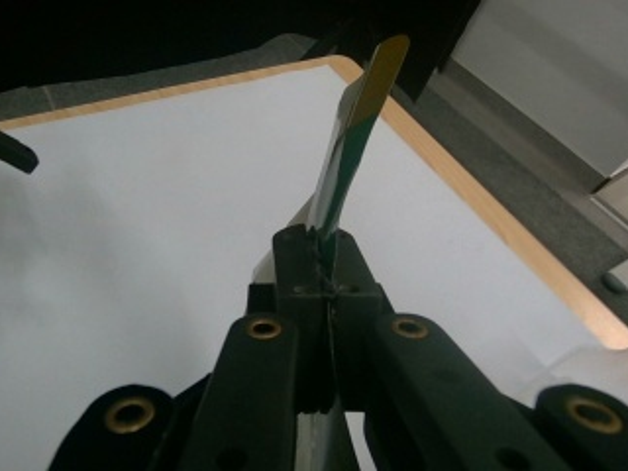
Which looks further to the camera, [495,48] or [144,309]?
[495,48]

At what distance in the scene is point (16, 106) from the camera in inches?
45.54

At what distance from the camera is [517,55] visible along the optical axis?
5.502 ft

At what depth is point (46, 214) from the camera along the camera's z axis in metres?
0.34

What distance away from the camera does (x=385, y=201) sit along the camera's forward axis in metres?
0.44

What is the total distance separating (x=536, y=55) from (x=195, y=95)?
1.57 m

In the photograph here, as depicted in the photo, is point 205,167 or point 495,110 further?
point 495,110

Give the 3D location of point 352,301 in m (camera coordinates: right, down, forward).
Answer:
(0.007, 0.012, 0.081)

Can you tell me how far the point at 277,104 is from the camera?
0.49 metres

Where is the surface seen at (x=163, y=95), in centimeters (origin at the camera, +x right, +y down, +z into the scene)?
(-16.8, -15.7, 46.2)

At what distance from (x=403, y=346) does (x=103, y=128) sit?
433 millimetres

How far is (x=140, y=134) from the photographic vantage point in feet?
1.38

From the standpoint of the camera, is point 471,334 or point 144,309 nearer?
point 144,309

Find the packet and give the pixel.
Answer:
[358,126]

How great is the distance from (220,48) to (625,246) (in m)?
1.49

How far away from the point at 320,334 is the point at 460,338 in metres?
0.32

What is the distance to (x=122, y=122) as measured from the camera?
42.4 centimetres

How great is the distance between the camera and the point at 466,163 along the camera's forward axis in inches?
63.14
